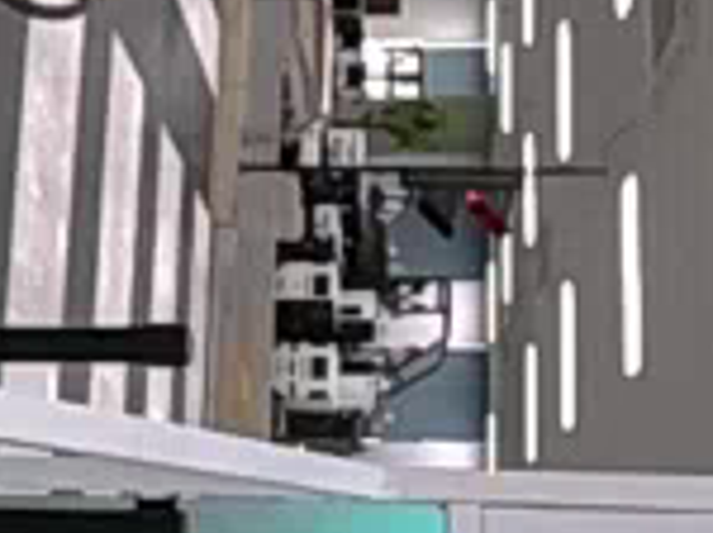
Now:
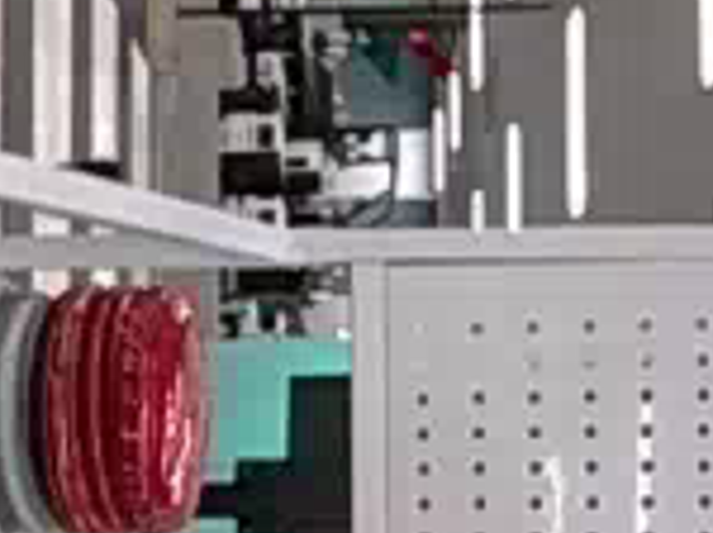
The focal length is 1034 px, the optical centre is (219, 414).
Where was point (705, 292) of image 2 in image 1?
out of view
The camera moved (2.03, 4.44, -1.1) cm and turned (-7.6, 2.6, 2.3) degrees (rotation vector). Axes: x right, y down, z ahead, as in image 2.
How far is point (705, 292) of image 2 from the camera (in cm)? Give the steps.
In image 1: out of view, so can't triangulate
Depth ≈ 45.9 cm
